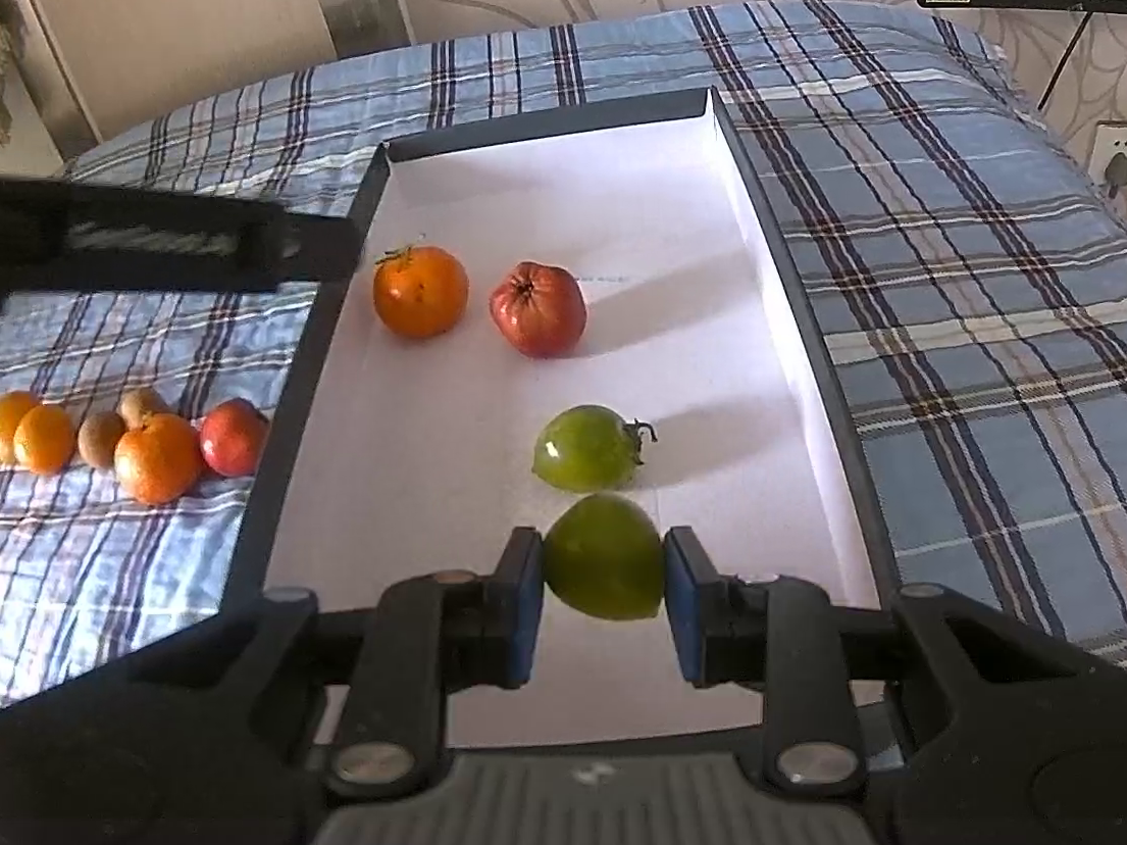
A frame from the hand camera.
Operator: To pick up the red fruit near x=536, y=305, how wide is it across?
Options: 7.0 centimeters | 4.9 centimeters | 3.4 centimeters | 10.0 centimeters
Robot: 3.4 centimeters
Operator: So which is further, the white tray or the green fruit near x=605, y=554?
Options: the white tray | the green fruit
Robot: the white tray
